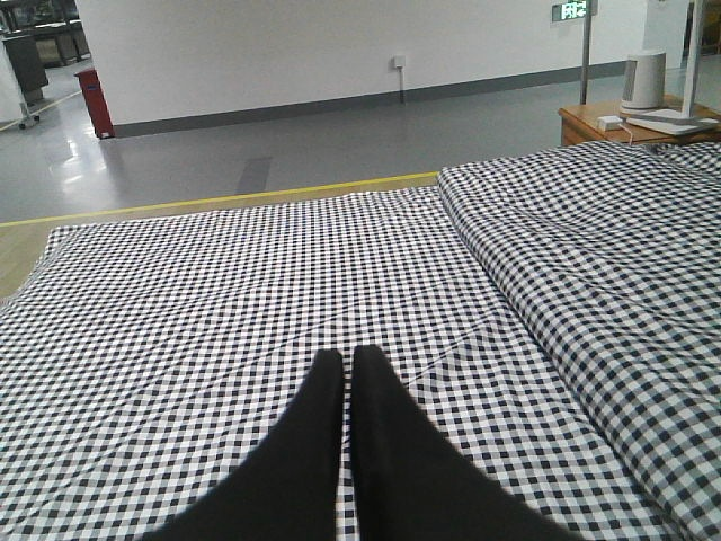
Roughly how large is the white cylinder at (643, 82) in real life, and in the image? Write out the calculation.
Physical size ≈ 18.1 cm
Endpoints: (642, 108), (645, 50)
Size in pixels = √((645 - 642)² + (108 - 50)²) = 58 px
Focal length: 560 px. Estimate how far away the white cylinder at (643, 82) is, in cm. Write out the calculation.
Depth = focal length × physical size / size in pixels = 560 × 18.1 / 58 = 174.8 cm
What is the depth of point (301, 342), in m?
0.92
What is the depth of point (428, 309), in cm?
95.9
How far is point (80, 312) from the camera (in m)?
1.09
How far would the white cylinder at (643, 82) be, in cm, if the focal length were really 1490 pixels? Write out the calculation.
Depth = focal length × physical size / size in pixels = 1490 × 18.1 / 58 = 465.0 cm
